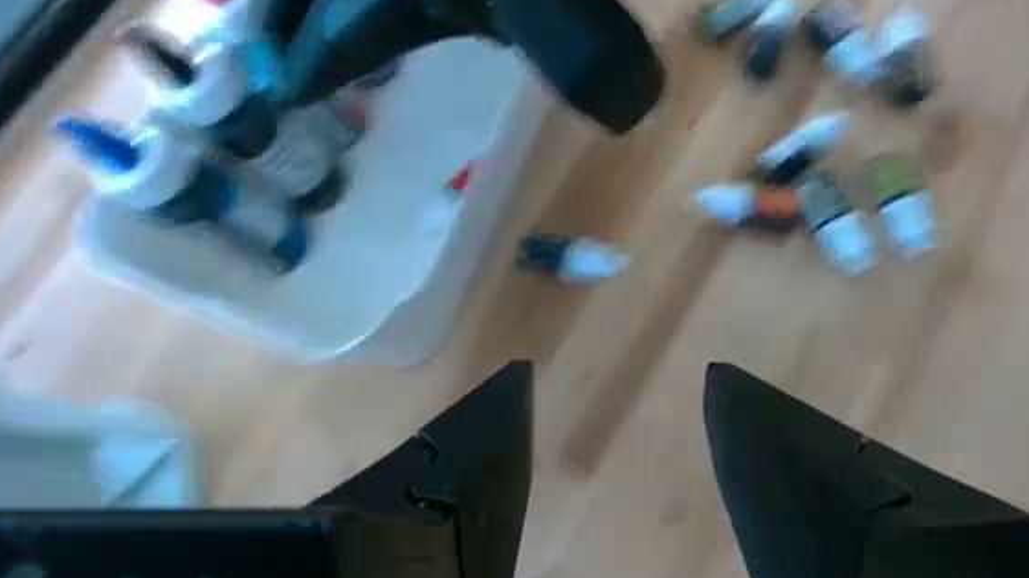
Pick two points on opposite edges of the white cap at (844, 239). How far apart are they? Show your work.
True size ≈ 2.7 cm
Opposite edges: (834, 220), (861, 273)
Apparent size = √((861 − 834)² + (273 − 220)²) = 59 px
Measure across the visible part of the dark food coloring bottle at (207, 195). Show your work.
True size ≈ 10.8 cm
Opposite edges: (63, 133), (309, 240)
Apparent size = √((309 − 63)² + (240 − 133)²) = 268 px
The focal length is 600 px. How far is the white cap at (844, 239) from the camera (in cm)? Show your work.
Distance = focal length × true size / apparent size = 600 × 2.7 / 59 = 27.5 cm
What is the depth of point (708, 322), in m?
0.28
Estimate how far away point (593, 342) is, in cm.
28.4
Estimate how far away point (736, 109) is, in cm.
31.2
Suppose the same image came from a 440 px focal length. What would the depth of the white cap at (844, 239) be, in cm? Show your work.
Distance = focal length × true size / apparent size = 440 × 2.7 / 59 = 20.1 cm
